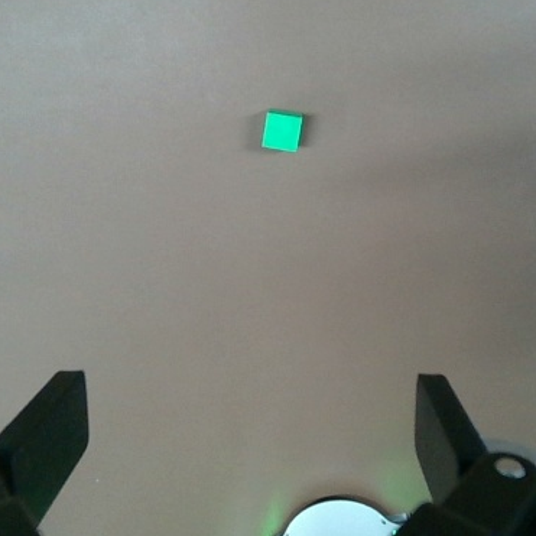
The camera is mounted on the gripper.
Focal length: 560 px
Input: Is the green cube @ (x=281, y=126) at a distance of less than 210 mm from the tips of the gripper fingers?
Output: No.
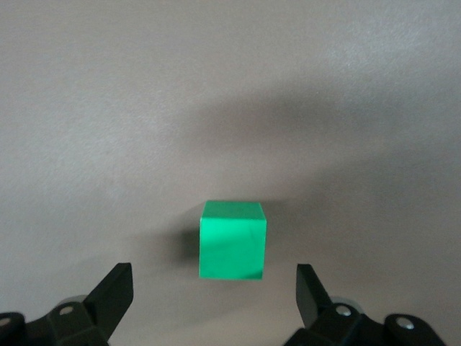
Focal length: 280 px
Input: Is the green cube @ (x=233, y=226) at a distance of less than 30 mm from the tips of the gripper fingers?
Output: No.
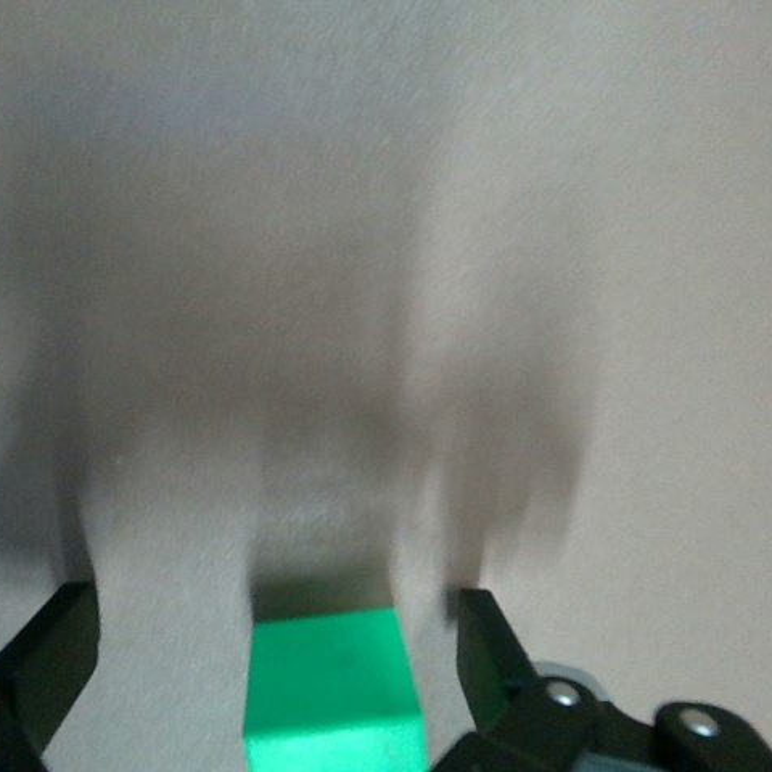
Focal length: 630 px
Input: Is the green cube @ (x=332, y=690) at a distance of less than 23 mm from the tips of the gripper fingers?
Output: No.
